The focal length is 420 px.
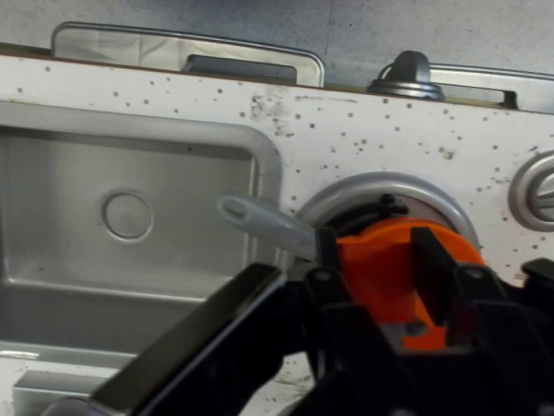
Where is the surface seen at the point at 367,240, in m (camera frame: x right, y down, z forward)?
(0.034, 0.012, 0.155)

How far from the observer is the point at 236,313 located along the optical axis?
0.353 feet

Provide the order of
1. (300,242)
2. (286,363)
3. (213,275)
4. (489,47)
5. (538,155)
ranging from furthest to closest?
(489,47) → (213,275) → (286,363) → (538,155) → (300,242)

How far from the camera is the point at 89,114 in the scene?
26.4cm

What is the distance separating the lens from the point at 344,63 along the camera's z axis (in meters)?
0.771

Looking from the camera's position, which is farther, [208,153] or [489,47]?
[489,47]

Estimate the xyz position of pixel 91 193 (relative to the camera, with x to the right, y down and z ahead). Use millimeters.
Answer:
(-150, -12, 357)

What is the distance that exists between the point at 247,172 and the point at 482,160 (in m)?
0.172

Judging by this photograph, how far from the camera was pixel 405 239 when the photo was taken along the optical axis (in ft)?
0.511

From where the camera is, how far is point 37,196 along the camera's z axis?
1.178 feet

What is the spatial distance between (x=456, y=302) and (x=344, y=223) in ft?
0.490

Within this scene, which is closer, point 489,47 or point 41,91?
point 41,91

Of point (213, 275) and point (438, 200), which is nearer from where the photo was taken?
point (438, 200)

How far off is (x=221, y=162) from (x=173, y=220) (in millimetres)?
65

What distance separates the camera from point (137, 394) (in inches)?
3.28

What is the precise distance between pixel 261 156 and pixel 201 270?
0.143 meters

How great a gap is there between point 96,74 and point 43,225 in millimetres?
169

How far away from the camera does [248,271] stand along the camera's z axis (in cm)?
12.7

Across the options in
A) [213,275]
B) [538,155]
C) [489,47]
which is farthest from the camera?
[489,47]

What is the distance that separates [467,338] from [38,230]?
0.363 m

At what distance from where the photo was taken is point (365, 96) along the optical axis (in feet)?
0.836

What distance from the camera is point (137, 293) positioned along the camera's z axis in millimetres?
380

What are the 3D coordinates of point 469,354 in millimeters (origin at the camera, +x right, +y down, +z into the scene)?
(44, 33, 94)
